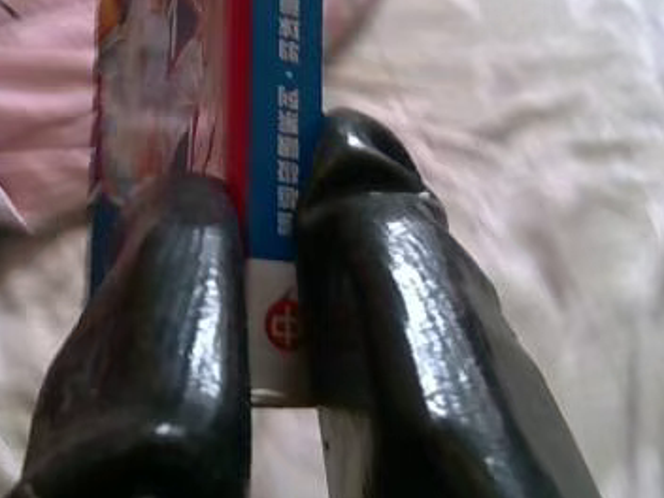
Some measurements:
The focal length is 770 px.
[INFO] farther one between the surface at <549, 427> and the surface at <36, 206>: the surface at <36, 206>
[INFO] nearer item, the surface at <627, 33> vs the surface at <427, 253>: the surface at <427, 253>
[INFO] depth to the surface at <63, 291>: 35 cm
[INFO] measured distance the surface at <627, 33> to the surface at <110, 55>: 47 cm
[INFO] measured depth of the surface at <110, 55>: 19 cm
[INFO] the surface at <344, 231> depth (from camera): 8 cm
